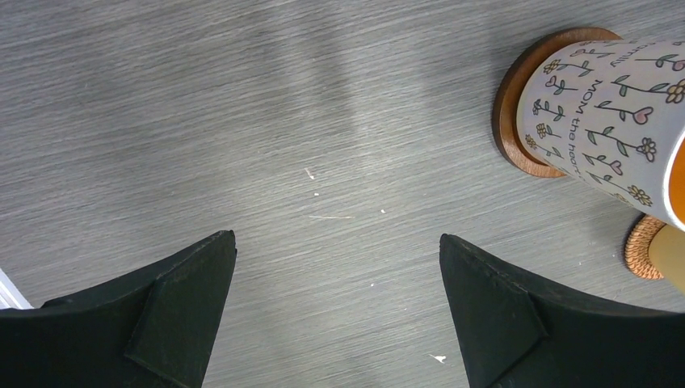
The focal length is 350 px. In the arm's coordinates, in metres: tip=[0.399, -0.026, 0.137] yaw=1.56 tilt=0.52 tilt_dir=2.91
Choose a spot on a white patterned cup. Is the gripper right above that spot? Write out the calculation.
White patterned cup: pixel (614, 120)
Going straight down, the gripper lands at: (318, 163)
Offset right in the picture ≈ 0.141 m
Offset up in the picture ≈ 0.045 m
Picture right, in the arm's axes = (cos(yaw), sin(yaw)) = (cos(1.56), sin(1.56)) = (0.011, 1.000)
Picture up, in the arm's axes = (-sin(yaw), cos(yaw)) = (-1.000, 0.011)
Move = offset right × picture right + offset up × picture up = 0.141 × (0.011, 1.000) + 0.045 × (-1.000, 0.011) = (-0.043, 0.141) m
Goal = tip + move = (0.399, -0.026) + (-0.043, 0.141) = (0.356, 0.115) m
Length of the move = √((-0.043)² + 0.141²) = 0.147 m
Lined up (within 0.02 m)? 0.147 ≥ 0.02, so no
